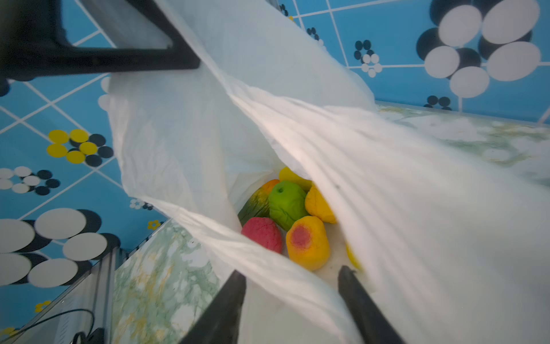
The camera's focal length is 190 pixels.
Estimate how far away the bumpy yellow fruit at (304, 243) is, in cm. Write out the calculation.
Physical span ≈ 5.7 cm
Opposite edges: (287, 248), (327, 238)
Span in the image = sqrt((327 - 287)^2 + (248 - 238)^2) = 41 px
Distance = focal length * physical span / span in the image = 190 * 5.7 / 41 = 26.4 cm
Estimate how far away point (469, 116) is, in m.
0.346
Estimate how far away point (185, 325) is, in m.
0.312
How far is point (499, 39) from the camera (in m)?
0.284
